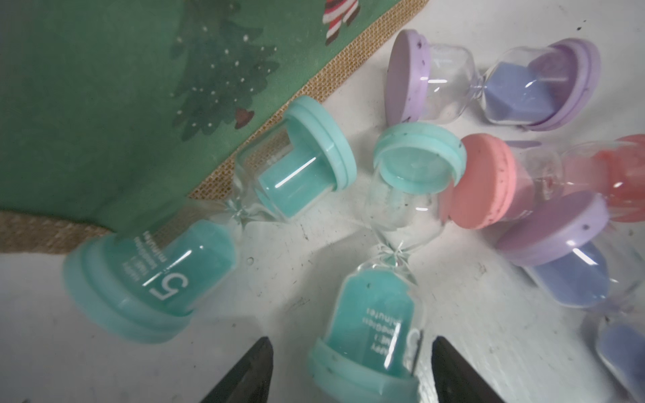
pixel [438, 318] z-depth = 4.7 inches
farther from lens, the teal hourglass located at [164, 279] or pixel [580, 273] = pixel [580, 273]
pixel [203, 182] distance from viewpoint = 4.8 inches
